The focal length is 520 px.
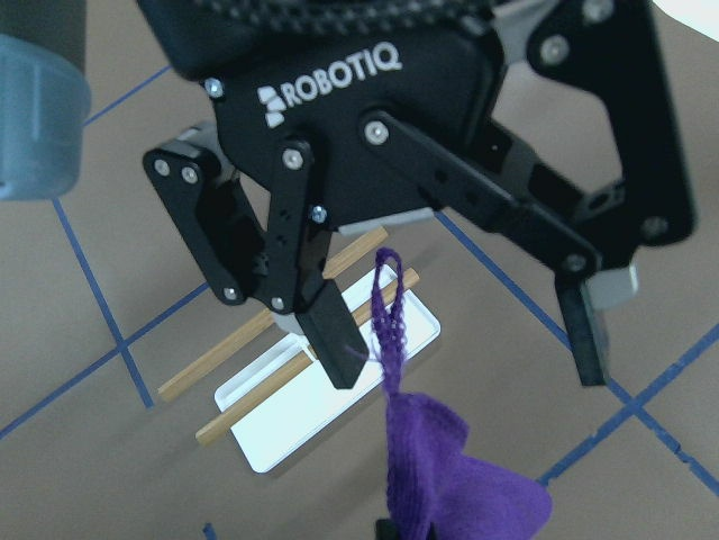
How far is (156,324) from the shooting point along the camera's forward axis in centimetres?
64.7

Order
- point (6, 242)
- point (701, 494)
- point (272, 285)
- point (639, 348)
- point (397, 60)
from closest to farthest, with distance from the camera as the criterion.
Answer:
point (397, 60)
point (272, 285)
point (701, 494)
point (639, 348)
point (6, 242)

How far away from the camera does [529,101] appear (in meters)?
0.660

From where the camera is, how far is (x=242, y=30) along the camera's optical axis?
13.0 centimetres

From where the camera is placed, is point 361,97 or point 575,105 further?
point 575,105

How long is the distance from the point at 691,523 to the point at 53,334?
2.399ft

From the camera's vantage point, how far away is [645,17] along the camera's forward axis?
10.8 cm

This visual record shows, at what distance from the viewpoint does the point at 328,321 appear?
0.631ft

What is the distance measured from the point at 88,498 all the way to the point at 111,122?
568mm

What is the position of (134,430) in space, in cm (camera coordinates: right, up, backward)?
(-25.7, -18.4, -58.9)

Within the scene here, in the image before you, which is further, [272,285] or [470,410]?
[470,410]

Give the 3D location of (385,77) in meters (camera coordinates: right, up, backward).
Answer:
(0.006, 0.049, -0.134)

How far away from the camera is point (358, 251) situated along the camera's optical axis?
18.49 inches

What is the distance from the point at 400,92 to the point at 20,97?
151 millimetres

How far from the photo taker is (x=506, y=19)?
0.386 ft

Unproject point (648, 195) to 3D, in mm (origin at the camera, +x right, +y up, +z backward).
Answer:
(71, 18, -128)

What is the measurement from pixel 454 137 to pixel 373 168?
0.081ft

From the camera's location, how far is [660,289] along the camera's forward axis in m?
0.521

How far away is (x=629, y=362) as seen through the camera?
498mm

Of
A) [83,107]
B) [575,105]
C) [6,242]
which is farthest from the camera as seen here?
[6,242]

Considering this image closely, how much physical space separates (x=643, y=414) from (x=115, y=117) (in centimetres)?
84.0

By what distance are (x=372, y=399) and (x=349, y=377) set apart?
0.348 metres

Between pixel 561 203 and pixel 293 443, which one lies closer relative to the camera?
pixel 561 203
